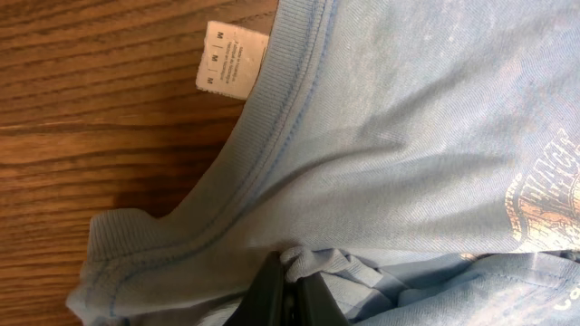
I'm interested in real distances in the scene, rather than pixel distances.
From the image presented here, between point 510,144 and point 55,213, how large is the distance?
199 mm

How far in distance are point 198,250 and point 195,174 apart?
0.102 feet

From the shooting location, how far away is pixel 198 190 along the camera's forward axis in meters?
0.12

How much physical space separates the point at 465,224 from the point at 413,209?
0.092 feet

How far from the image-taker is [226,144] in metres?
0.12

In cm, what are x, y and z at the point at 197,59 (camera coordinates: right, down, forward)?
(-3.7, -4.1, 11.4)

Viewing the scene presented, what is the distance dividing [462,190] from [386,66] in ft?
0.21

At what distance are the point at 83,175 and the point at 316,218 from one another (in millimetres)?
97

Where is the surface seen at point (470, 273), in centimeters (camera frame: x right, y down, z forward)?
(8.5, 5.2, 13.7)

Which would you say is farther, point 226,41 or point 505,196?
point 505,196

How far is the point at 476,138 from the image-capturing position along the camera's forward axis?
130mm

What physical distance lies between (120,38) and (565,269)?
0.22m

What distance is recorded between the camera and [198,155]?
0.398 feet

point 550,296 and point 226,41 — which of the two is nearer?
point 226,41

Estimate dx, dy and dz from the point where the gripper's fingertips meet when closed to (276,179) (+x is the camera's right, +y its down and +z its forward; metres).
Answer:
(-0.005, -0.027, 0.026)

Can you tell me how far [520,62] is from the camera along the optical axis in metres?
0.12

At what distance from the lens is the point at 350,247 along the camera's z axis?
0.13 m

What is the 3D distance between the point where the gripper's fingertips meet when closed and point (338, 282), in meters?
0.04

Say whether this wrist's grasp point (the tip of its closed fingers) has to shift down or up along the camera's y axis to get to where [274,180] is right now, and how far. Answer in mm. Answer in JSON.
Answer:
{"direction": "up", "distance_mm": 27}

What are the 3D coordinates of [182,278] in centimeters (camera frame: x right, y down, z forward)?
(-4.4, 4.7, 11.9)

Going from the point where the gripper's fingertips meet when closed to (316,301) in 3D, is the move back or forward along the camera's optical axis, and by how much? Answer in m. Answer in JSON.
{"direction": "back", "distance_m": 0.032}

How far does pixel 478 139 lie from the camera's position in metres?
0.13

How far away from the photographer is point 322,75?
0.12 m

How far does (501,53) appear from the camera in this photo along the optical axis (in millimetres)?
123
